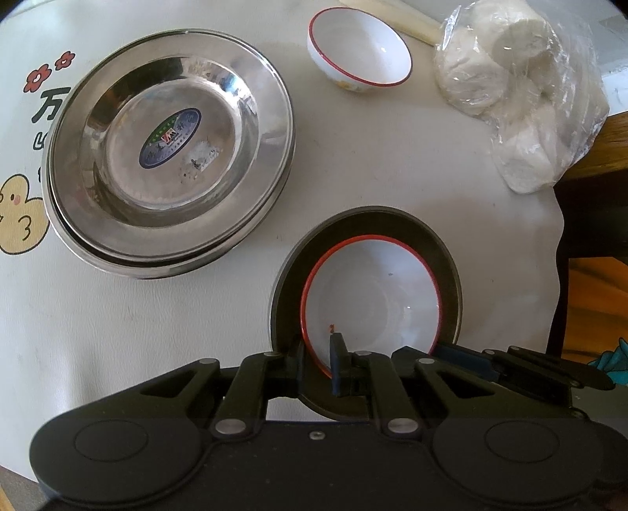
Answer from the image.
Estimate depth: point 533,281. Answer in centimetres.

28.4 cm, roughly.

distance camera point 319,203
Answer in centimetres.

It's roughly 20.0 cm from the lens.

is point 422,372 closer than 20 cm to the camera
True or false?

true

Find the depth of point 66,279. Answer in centimetres.

Roughly 14.4 cm from the viewpoint.

